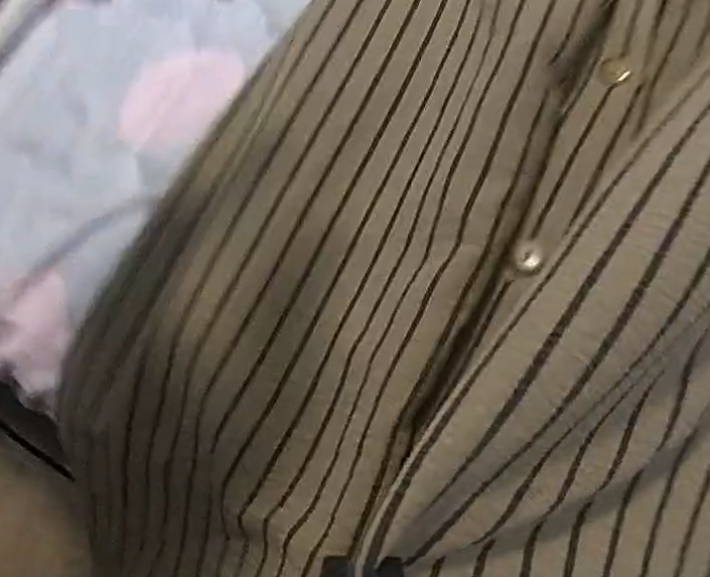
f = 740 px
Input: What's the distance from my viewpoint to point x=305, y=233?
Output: I'd estimate 27.7 cm.
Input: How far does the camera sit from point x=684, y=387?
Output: It's 20.7 cm away.
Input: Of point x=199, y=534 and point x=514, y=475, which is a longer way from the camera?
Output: Farther: point x=199, y=534
